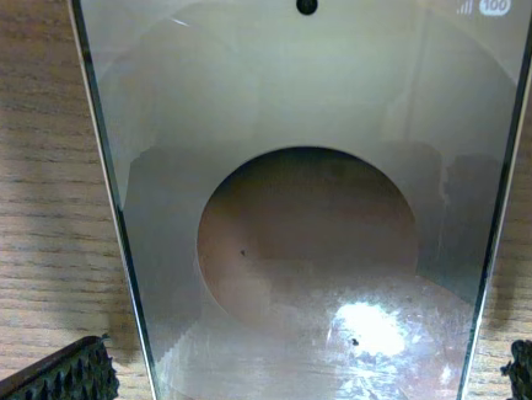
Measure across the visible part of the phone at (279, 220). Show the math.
True span ≈ 8.5 cm
Opposite edges: (114, 220), (500, 220)
Span in pixels = 500 - 114 = 386 px
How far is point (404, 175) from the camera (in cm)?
8.3
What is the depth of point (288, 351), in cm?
10.0
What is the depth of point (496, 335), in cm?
10.4
